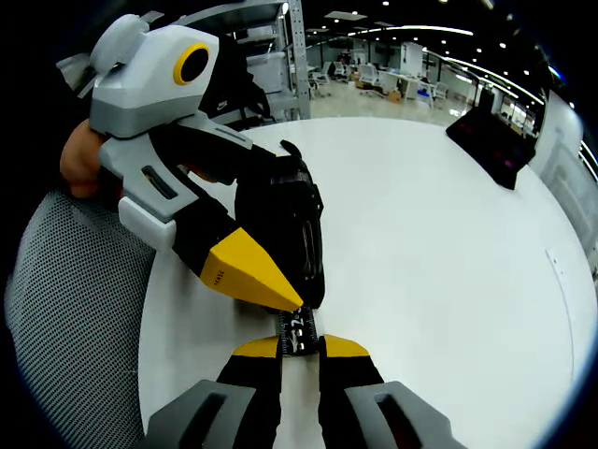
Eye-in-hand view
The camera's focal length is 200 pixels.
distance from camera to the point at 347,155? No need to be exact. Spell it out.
Two hundred seventy-two millimetres.
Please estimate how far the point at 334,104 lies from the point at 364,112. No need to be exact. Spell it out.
Five hundred fifty-nine millimetres.
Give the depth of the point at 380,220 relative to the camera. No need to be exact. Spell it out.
One hundred eighty-seven millimetres.
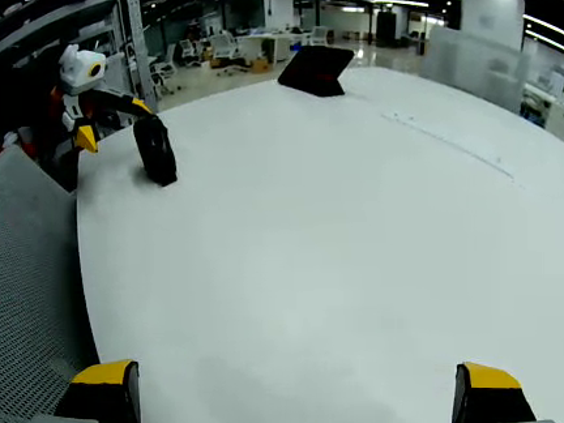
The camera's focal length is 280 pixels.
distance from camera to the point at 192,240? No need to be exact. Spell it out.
Two hundred seventy-three millimetres.
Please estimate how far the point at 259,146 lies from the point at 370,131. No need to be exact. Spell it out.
One hundred ninety millimetres.
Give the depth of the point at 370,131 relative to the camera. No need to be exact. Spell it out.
Four hundred forty-three millimetres.
